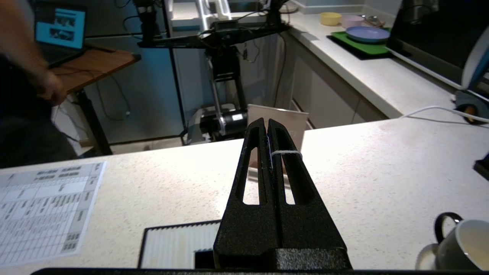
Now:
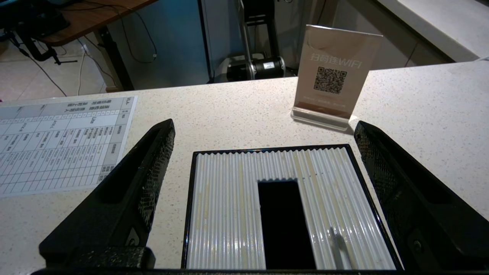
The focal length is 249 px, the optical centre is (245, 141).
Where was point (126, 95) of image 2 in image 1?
[96, 161]
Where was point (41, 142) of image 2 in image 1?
[7, 213]
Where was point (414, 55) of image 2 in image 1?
[359, 109]
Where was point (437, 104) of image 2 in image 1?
[370, 158]
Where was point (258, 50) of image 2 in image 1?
[229, 101]
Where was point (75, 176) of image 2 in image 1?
[39, 246]
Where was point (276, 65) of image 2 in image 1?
[244, 116]
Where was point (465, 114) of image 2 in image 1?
[392, 166]
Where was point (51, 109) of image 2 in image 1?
[20, 179]
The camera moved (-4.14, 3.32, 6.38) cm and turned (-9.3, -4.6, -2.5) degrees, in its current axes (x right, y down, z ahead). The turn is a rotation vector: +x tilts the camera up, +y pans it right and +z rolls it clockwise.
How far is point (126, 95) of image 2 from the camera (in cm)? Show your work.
In image 1: (96, 161)
Lens distortion: small
With the camera's turn undone = (96, 161) rotated by (9.3, 4.6, 2.5) degrees = (122, 115)
Shift in y = 115 - 95 = 20 px
Pixels from centre = 115 - 141 = -26 px
Depth = (focal length · move down - pixels from centre · move ahead) / shift = (249 · 3.32 - (-26) · 6.38) / 20 = (826.68 - (-165.88)) / 20 = 992.56 / 20 = 49.6 cm
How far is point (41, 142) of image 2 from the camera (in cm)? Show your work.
In image 1: (7, 213)
Lens distortion: small
With the camera's turn undone = (7, 213) rotated by (9.3, 4.6, 2.5) degrees = (47, 159)
Shift in y = 159 - 142 = 17 px
Pixels from centre = 159 - 141 = 18 px
Depth = (focal length · move down - pixels from centre · move ahead) / shift = (249 · 3.32 - 18 · 6.38) / 17 = (826.68 - 114.84) / 17 = 711.84 / 17 = 41.9 cm
